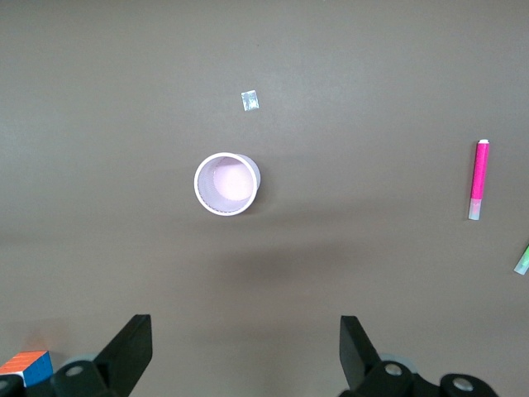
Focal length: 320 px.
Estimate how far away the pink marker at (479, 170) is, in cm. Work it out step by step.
Actual size ≈ 13.1 cm
Edge pixels: (474, 219), (483, 139)
Size in the image = √((483 − 474)² + (219 − 139)²) = 81 px
Distance = focal length × actual size / size in the image = 320 × 13.1 / 81 = 51.8 cm
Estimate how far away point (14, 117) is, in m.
0.546
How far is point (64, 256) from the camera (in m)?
0.589
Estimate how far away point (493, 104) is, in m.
0.505
